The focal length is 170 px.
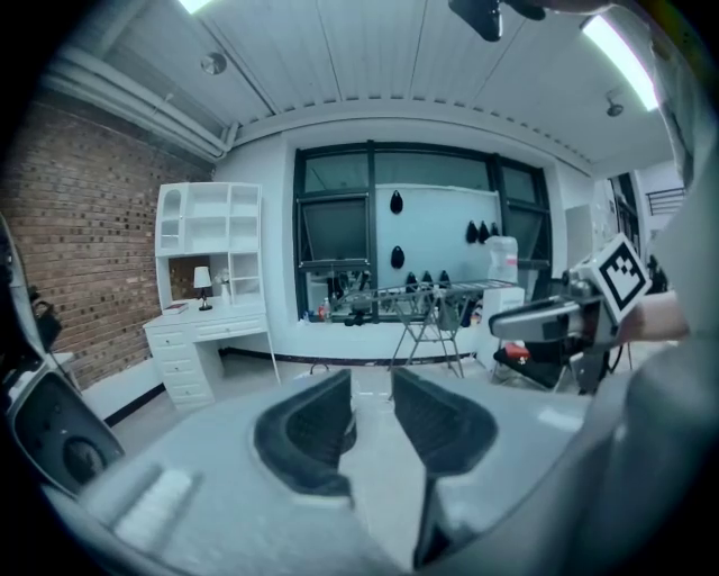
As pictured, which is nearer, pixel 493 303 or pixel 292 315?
pixel 493 303

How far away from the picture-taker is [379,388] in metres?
1.32

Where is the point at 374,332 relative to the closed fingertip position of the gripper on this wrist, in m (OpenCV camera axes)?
(0.081, 0.468, 1.627)

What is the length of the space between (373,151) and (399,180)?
47.4cm

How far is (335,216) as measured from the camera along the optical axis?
1928 millimetres

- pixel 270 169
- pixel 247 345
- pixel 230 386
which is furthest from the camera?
pixel 247 345

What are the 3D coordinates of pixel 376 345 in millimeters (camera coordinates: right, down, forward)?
(108, 637, 1646)

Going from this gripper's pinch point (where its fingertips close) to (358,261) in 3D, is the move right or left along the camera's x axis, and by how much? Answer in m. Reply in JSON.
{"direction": "left", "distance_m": 0.087}

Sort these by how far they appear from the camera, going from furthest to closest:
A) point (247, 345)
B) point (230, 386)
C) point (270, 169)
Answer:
point (247, 345) → point (270, 169) → point (230, 386)

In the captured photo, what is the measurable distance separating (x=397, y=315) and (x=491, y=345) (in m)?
1.07

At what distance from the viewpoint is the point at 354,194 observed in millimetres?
1748

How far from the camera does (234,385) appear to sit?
1.20 metres

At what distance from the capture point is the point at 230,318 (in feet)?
3.31

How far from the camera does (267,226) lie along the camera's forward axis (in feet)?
5.16

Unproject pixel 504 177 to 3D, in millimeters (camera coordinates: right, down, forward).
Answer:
(1912, -1457, 1722)

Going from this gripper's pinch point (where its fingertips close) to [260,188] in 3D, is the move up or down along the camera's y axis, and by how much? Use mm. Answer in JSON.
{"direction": "up", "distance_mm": 934}

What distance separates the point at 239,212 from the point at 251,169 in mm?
678

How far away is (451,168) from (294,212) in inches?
79.79

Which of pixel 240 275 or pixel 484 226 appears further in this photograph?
pixel 484 226

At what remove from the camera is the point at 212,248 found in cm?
119.1

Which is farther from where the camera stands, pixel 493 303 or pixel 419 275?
pixel 419 275

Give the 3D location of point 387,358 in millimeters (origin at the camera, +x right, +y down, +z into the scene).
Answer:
(215, 780, 1656)

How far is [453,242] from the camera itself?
72.94 inches

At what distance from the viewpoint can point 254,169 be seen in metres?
1.51

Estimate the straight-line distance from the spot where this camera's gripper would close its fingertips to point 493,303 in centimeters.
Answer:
173.0

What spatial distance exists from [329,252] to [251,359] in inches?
62.85

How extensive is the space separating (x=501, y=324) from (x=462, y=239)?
79.83 inches
